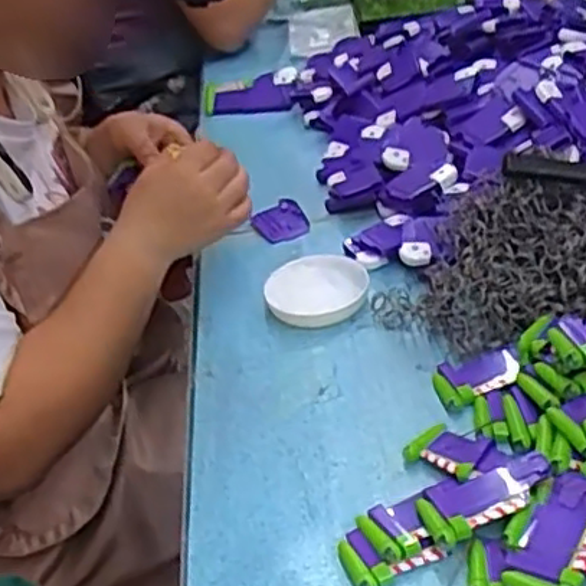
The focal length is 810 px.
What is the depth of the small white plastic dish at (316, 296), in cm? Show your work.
Edges: (263, 291), (368, 291)
Physical span ≈ 9.6 cm
Apparent span = 368 − 263 = 105 px
Distance from the camera = focal length × physical span / apparent span = 810 × 9.6 / 105 = 74.1 cm
